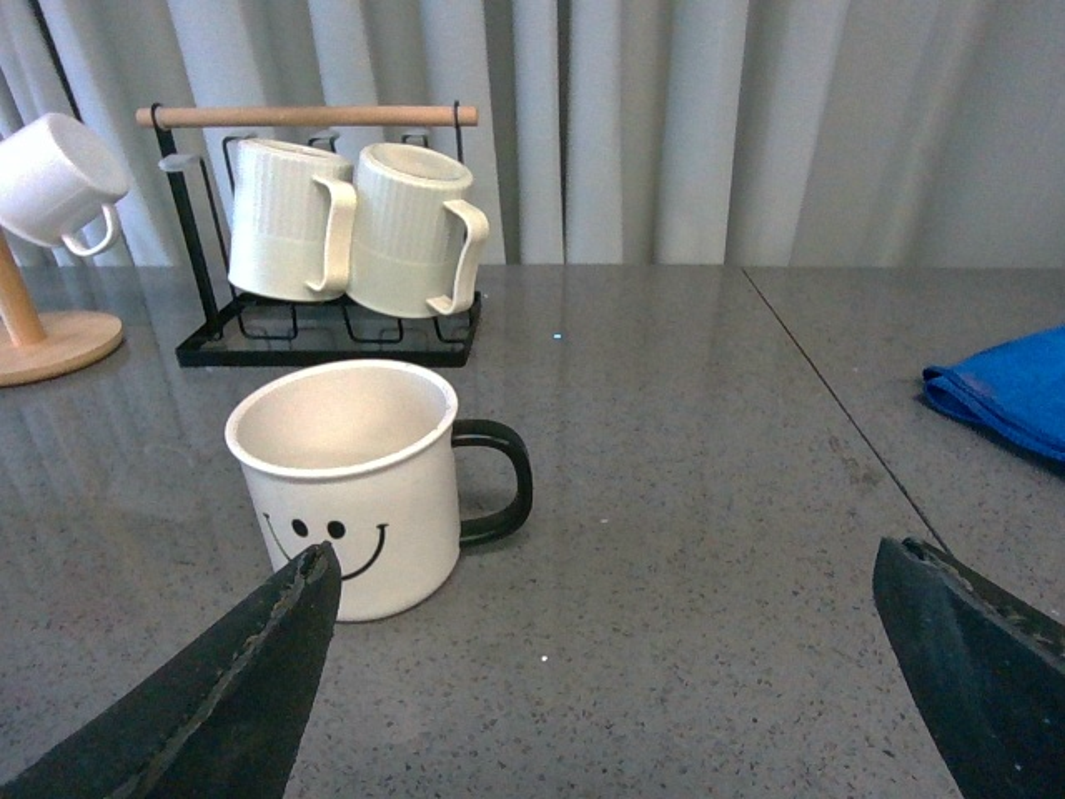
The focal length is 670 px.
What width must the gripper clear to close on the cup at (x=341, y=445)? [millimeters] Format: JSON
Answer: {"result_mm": 112}
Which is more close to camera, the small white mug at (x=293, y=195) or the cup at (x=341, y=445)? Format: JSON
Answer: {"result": "cup"}
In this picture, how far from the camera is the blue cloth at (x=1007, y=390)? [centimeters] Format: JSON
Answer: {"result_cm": 42.2}
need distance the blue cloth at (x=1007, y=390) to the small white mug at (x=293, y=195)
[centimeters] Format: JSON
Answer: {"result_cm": 48.1}
